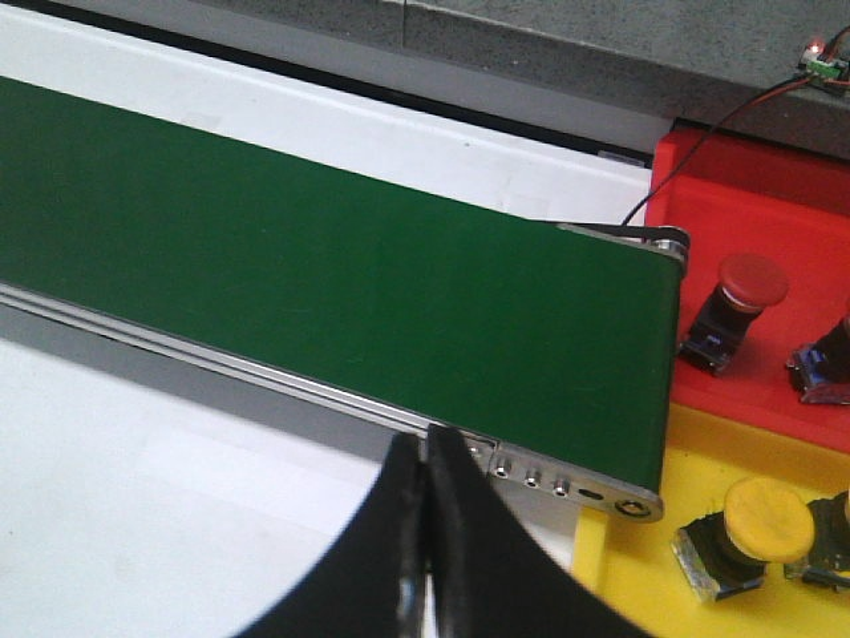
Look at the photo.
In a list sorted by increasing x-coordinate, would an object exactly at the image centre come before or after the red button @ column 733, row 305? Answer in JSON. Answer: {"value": "before"}
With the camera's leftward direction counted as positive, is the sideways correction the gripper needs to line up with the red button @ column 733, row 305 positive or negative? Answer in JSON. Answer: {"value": "negative"}
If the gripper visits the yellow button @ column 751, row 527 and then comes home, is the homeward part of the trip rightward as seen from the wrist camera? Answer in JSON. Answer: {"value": "no"}
